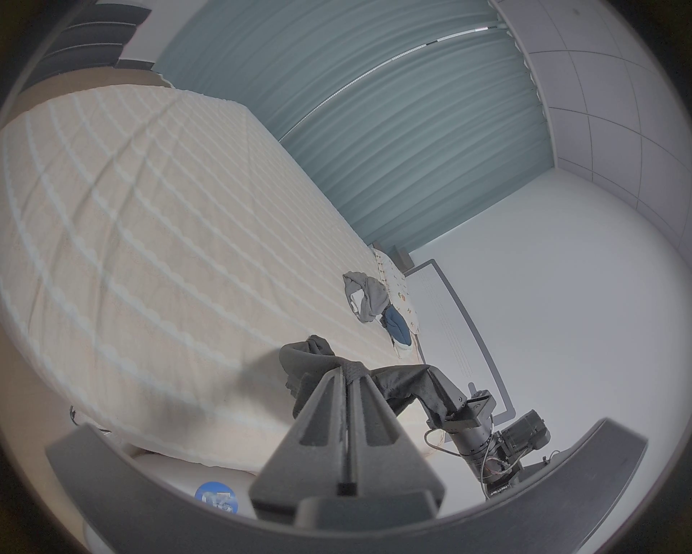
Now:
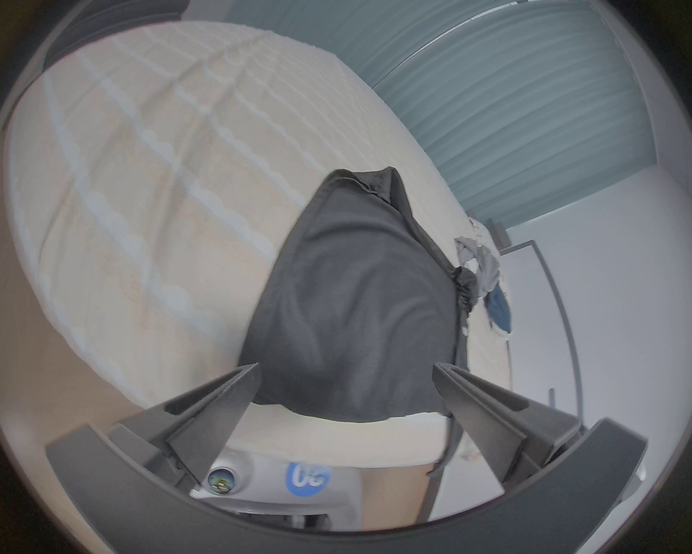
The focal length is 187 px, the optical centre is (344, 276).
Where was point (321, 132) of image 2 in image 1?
[202, 212]
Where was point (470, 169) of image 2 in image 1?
[371, 205]
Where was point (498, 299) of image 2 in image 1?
[394, 318]
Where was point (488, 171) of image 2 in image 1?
[387, 205]
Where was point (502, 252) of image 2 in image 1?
[406, 274]
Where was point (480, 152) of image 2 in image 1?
[378, 190]
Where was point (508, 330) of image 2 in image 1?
[409, 343]
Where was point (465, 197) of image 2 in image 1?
[368, 230]
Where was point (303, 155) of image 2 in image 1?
[182, 240]
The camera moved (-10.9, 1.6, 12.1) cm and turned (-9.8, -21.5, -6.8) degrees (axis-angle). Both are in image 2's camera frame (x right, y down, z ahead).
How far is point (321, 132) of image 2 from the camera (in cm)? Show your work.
Same point in image 1: (202, 212)
Lens distortion: too large to triangulate
Estimated depth ~ 26.6 cm
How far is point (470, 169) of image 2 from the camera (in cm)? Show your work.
Same point in image 1: (371, 205)
Lens distortion: too large to triangulate
Estimated depth ~ 120.8 cm
